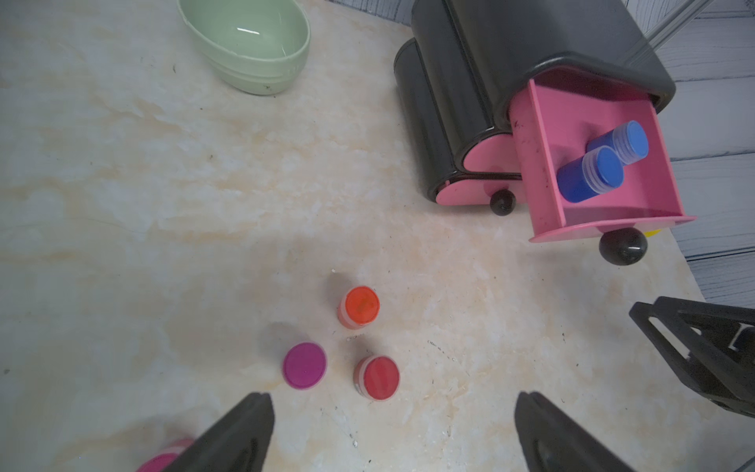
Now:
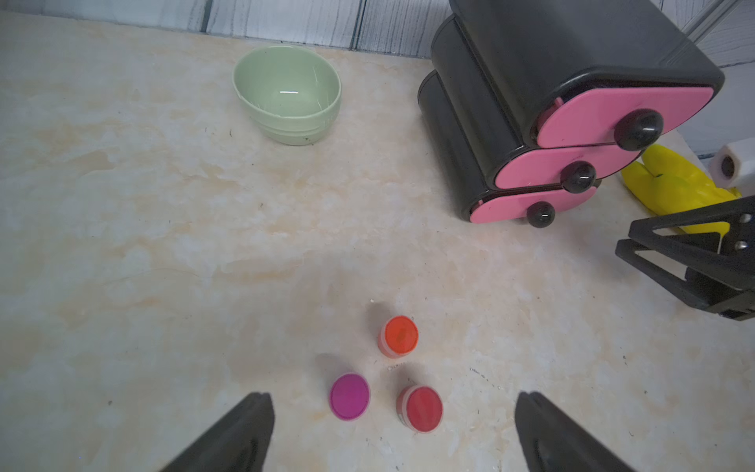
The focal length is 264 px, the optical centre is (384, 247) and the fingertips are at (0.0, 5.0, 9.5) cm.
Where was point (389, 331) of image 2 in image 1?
[350, 301]
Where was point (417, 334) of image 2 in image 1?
[378, 306]
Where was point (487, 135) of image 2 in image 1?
[459, 111]
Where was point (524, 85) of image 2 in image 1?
[501, 62]
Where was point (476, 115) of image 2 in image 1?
[451, 89]
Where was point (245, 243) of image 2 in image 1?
[190, 197]
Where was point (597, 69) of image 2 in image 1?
[571, 55]
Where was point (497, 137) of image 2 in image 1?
[469, 115]
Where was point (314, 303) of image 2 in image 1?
[269, 269]
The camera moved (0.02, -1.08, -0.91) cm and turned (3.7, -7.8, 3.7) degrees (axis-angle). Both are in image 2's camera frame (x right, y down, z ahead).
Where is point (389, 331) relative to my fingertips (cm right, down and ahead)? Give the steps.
Match in image 1: (350, 301)
Lens distortion: small, but non-square pixels can throw off triangulation
Depth ≈ 22.8 cm
Right of the camera ≈ 0.4 cm
Down from the camera ≈ 6.8 cm
Offset = (right, down, depth) − fingertips = (0.4, 6.8, 22.8) − (0.0, 5.0, 9.5) = (0.4, 1.8, 13.3) cm
Would closing now pinch that exact spot? no
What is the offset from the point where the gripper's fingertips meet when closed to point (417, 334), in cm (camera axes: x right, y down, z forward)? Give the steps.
Match in image 1: (378, 306)
Lens distortion: small, but non-square pixels can throw off triangulation
Depth ≈ 23.1 cm
Right of the camera ≈ 2.8 cm
Down from the camera ≈ 7.1 cm
Offset = (right, down, depth) − fingertips = (2.8, 7.1, 23.1) − (0.0, 5.0, 9.5) = (2.8, 2.1, 13.6) cm
Would closing now pinch that exact spot? no
